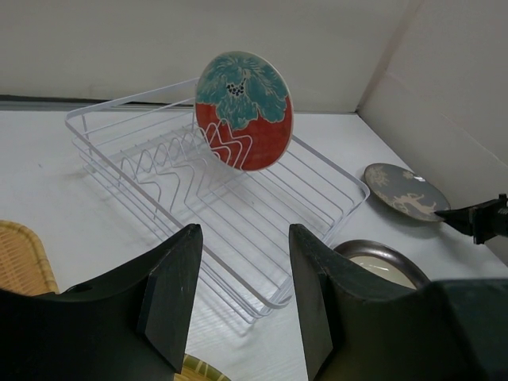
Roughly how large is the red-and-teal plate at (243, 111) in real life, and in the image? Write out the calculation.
Physical size: about 20.7 cm
Opposite edges: (243, 51), (243, 170)
Size in the image = 170 - 51 = 119 px
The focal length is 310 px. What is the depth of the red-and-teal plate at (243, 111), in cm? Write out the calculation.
Depth = focal length * physical size / size in the image = 310 * 20.7 / 119 = 53.9 cm
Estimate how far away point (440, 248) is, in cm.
67.1
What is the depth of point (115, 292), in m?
0.07
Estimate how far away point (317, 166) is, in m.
0.74
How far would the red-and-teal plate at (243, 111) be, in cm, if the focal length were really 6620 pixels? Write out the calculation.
Depth = focal length * physical size / size in the image = 6620 * 20.7 / 119 = 1151.5 cm
